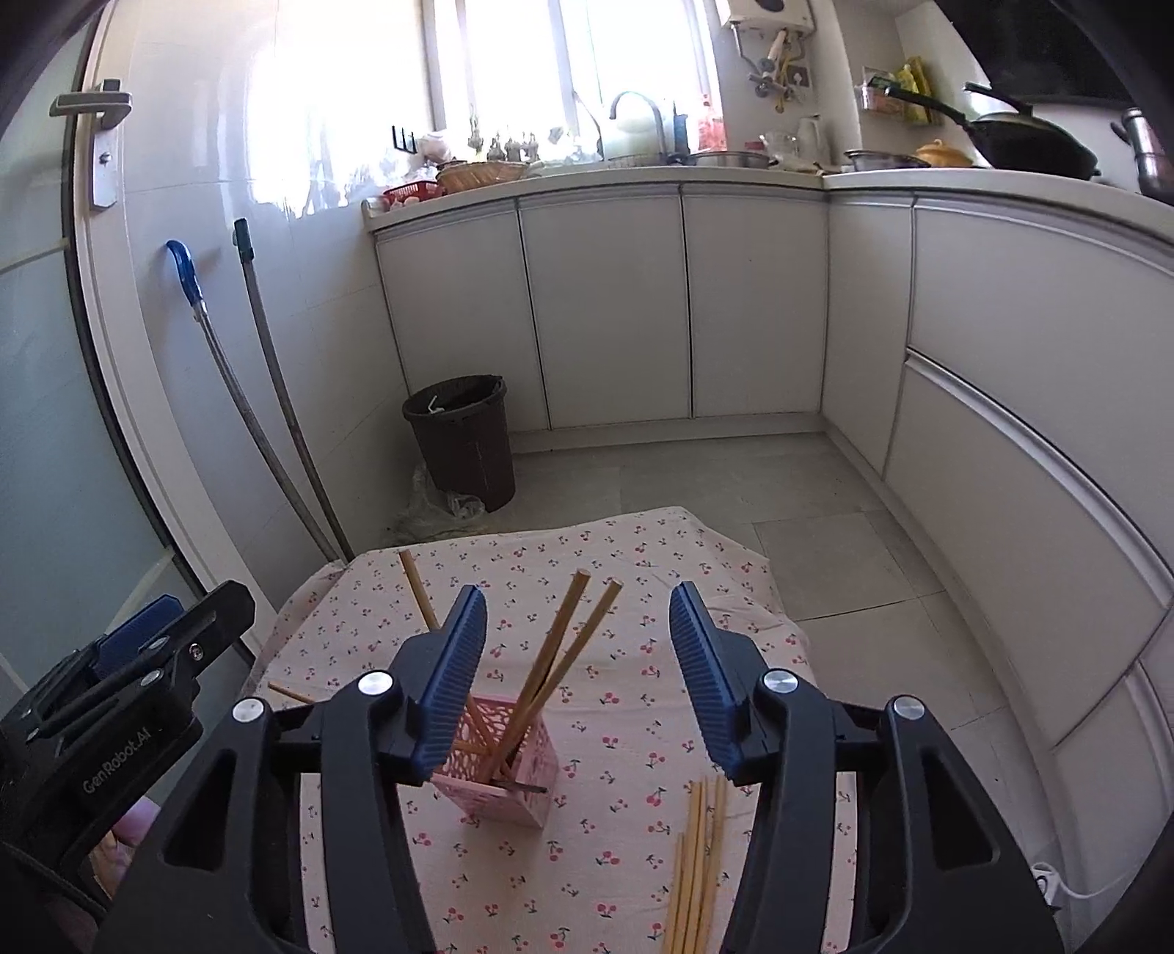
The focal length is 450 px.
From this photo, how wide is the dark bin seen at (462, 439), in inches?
The dark bin seen at (462, 439) is approximately 8.3 inches in width.
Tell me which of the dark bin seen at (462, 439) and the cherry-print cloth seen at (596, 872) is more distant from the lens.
Of the dark bin seen at (462, 439) and the cherry-print cloth seen at (596, 872), the one sitting further away is the dark bin.
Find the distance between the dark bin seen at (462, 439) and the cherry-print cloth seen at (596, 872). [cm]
The estimated distance from the cherry-print cloth seen at (596, 872) to the dark bin seen at (462, 439) is 88.7 centimeters.
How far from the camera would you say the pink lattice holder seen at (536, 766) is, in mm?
Along the camera's viewing axis, the pink lattice holder seen at (536, 766) is 267 millimeters out.
